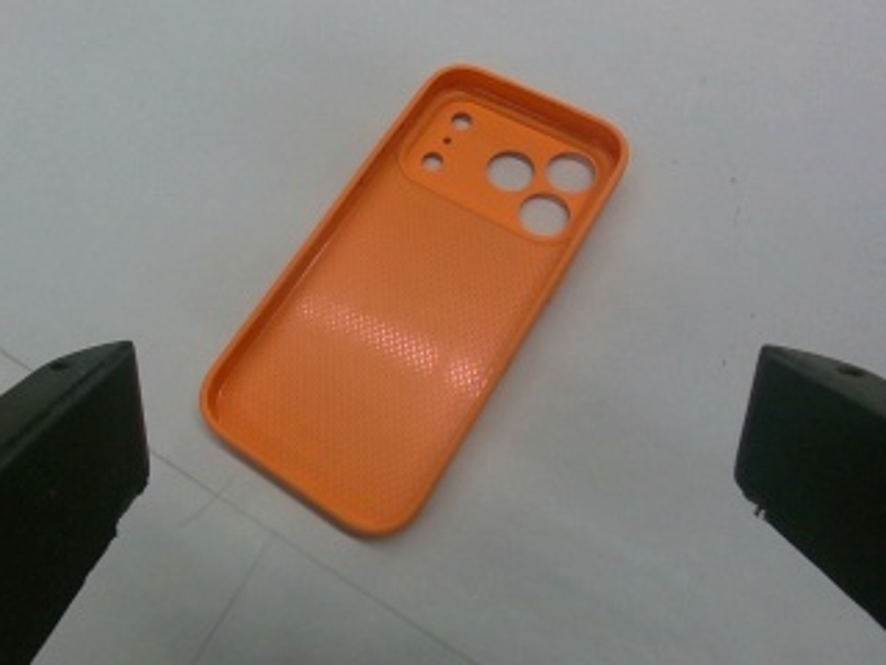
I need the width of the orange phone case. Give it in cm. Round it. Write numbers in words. Eight centimetres
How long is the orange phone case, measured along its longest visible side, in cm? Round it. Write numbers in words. Sixteen centimetres
